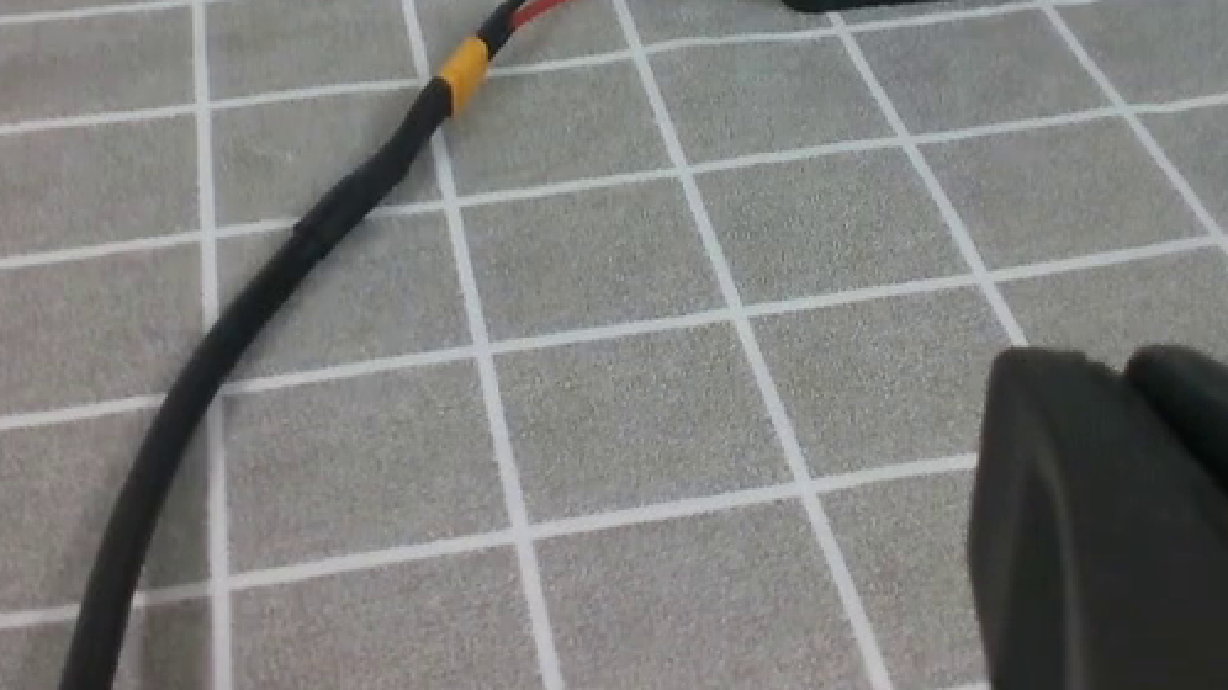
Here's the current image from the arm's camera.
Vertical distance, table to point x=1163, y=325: 0 centimeters
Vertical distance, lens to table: 21 centimeters
